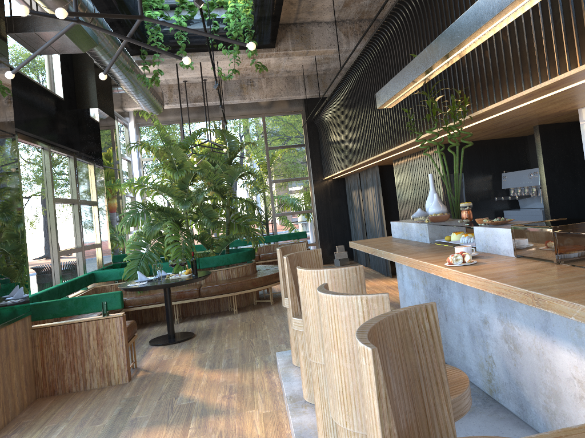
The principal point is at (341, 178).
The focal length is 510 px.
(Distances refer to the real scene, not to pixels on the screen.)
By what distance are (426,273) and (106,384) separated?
3125mm

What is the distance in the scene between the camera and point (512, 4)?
8.14ft

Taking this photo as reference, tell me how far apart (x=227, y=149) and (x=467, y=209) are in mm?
5825

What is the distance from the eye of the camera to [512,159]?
656cm

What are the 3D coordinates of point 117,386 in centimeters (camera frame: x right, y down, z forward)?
(-204, 191, 464)

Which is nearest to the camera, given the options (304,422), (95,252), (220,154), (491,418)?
(491,418)

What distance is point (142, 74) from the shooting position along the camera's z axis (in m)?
7.24

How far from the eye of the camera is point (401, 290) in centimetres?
477

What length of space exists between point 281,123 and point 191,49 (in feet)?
15.5

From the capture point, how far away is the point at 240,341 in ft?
18.9

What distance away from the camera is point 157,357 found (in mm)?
5464

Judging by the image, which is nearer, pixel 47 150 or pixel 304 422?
pixel 304 422

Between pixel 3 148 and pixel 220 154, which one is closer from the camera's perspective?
pixel 3 148

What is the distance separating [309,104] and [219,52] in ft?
14.7

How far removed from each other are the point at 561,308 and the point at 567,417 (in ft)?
3.47

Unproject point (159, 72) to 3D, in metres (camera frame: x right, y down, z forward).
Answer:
(-2.56, -1.49, 7.13)

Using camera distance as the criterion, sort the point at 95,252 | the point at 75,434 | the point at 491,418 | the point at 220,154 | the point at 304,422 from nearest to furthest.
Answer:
the point at 491,418 < the point at 304,422 < the point at 75,434 < the point at 95,252 < the point at 220,154

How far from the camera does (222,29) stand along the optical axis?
7732 millimetres

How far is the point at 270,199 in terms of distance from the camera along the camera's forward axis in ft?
40.2

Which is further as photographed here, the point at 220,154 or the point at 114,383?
the point at 220,154

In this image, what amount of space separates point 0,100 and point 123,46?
1.62 metres

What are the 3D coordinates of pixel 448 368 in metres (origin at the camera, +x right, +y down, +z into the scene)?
(0.44, 0.78, 2.09)

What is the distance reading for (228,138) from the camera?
8.70 m
